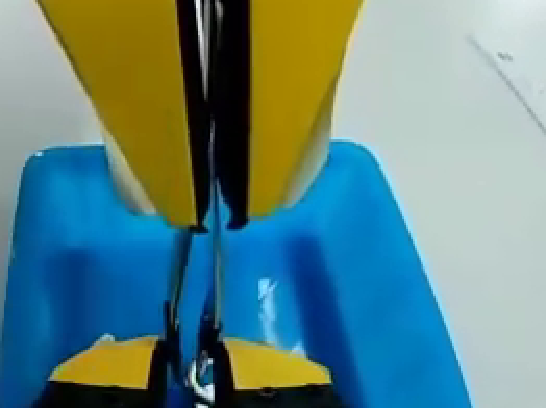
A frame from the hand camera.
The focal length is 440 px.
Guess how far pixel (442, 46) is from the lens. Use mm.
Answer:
346 millimetres
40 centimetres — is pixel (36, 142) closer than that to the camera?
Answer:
yes
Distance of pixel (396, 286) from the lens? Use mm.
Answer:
138 millimetres
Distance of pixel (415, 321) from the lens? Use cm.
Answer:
12.9 centimetres
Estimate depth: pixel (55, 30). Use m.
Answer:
0.043 metres
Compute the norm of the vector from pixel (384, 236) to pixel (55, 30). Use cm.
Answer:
12.5 centimetres
